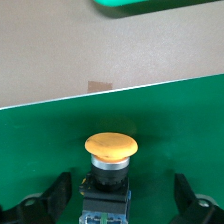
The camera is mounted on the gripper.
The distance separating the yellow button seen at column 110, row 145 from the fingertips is 47 millimeters.
